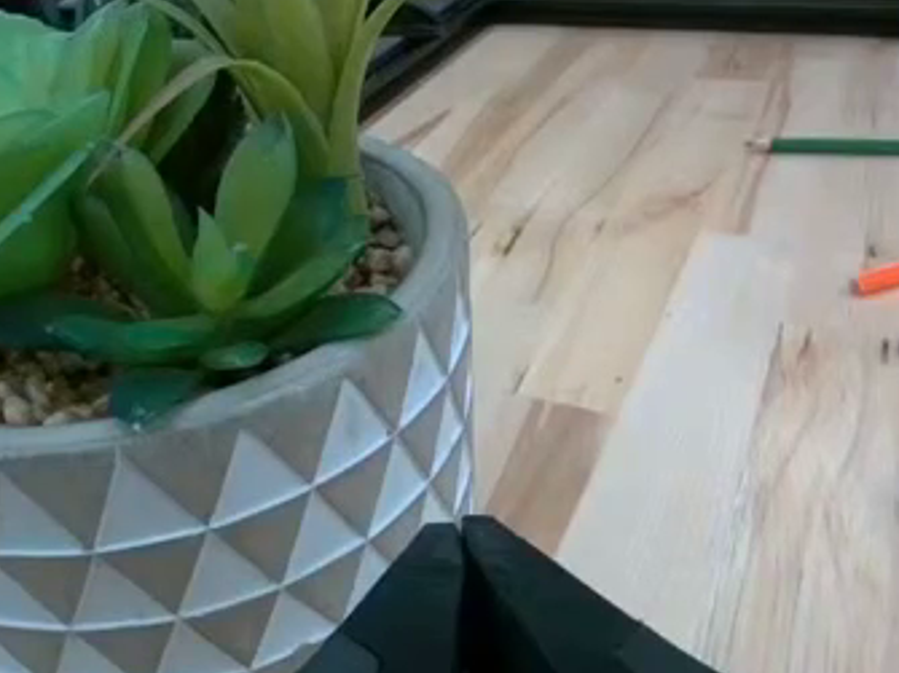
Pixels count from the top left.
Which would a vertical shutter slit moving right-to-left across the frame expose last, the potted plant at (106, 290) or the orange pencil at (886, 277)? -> the potted plant
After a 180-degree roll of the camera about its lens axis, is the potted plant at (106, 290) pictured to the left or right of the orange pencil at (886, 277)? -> right
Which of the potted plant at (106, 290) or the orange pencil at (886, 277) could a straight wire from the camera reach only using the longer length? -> the orange pencil
